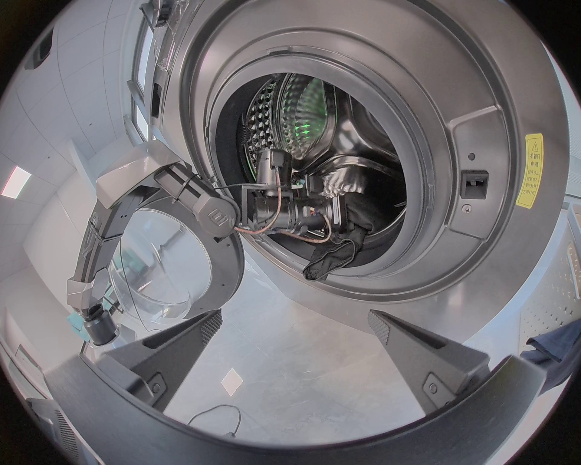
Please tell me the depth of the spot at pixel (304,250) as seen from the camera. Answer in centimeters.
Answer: 33.8 centimeters
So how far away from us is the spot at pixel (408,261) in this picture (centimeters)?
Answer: 15.3 centimeters
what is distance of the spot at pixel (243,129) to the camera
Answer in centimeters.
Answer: 22.8 centimeters
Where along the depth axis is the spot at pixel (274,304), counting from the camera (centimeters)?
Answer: 66.2 centimeters
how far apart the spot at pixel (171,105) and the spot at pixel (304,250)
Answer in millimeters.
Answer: 380 millimeters
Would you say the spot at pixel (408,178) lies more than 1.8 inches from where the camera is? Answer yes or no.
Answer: yes
